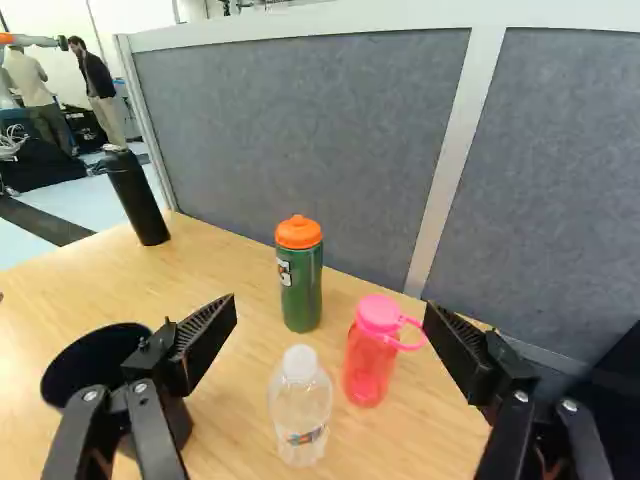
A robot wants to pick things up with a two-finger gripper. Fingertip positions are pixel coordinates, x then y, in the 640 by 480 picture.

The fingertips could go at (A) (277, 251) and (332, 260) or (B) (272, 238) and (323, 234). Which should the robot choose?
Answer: B

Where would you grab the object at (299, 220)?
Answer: [[273, 236], [324, 245]]

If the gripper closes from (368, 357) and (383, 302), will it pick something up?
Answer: Yes

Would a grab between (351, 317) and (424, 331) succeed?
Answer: Yes

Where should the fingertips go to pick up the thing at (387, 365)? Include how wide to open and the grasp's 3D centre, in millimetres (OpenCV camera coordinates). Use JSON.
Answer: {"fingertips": [[346, 317], [413, 340]], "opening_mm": 81, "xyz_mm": [59, 94, 286]}

